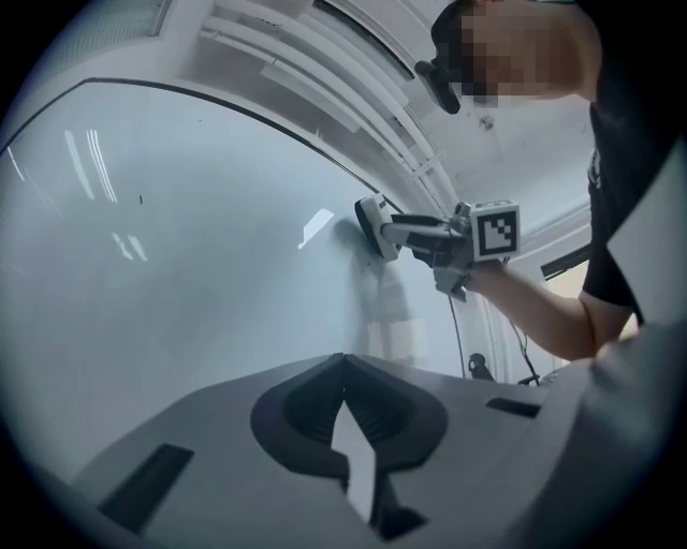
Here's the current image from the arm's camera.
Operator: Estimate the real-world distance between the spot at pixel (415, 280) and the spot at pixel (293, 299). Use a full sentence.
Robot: The segment joining the spot at pixel (415, 280) and the spot at pixel (293, 299) has a length of 32.6 cm.
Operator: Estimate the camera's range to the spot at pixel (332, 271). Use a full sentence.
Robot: The range from the camera to the spot at pixel (332, 271) is 21.2 cm.
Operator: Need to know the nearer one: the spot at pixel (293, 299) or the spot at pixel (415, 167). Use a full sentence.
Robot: Between the spot at pixel (415, 167) and the spot at pixel (293, 299), the nearer to the camera turns out to be the spot at pixel (293, 299).
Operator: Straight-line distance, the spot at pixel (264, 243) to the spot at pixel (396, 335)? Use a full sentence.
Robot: The distance from the spot at pixel (264, 243) to the spot at pixel (396, 335) is 24.0 cm.
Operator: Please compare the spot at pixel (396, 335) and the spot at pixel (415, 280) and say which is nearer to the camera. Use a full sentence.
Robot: Looking at the spot at pixel (396, 335) and the spot at pixel (415, 280), the camera sits closer to the spot at pixel (396, 335).
